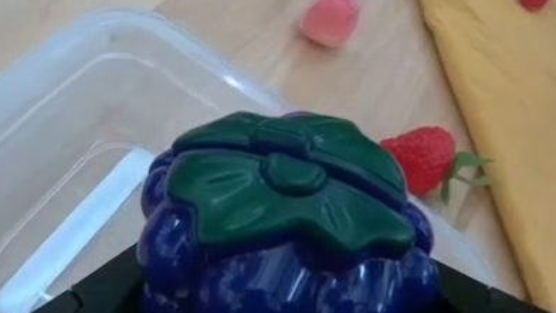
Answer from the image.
Would an on-camera flash light the purple blackberry less strongly than the strawberry at pixel (x=427, y=159)?
Answer:
no
If I rotate the picture 270 degrees clockwise, is the gripper above or below the strawberry at pixel (x=427, y=159)?
Answer:
below
From the camera's view, can you rule out the purple blackberry being to the right of the strawberry at pixel (x=427, y=159)?
Answer:
yes
Which direction should the purple blackberry be pushed, away from the camera or toward the camera, so it ends up the same distance from the lens as the strawberry at pixel (x=427, y=159)?
Answer:
away from the camera
